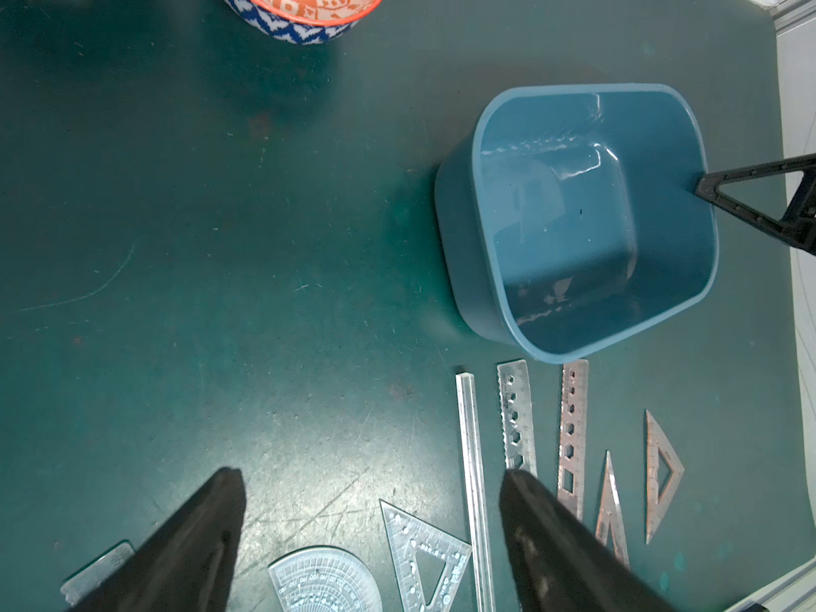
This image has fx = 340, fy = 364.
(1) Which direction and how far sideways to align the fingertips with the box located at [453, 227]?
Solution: Probably 5.3 centimetres to the right.
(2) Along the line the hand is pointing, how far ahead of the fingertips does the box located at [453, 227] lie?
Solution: Around 16.1 centimetres to go.
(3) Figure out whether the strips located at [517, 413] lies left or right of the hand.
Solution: That's right.
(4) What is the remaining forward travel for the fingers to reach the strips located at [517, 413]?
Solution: That'd be 15.0 centimetres.
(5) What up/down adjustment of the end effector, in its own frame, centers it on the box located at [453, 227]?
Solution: The up/down move of the end effector in its own frame that lines it up with the box located at [453, 227] is 2.4 centimetres up.
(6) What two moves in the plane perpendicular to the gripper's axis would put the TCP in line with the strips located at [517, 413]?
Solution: You'd move 11.8 centimetres to the right and 12.0 centimetres down.
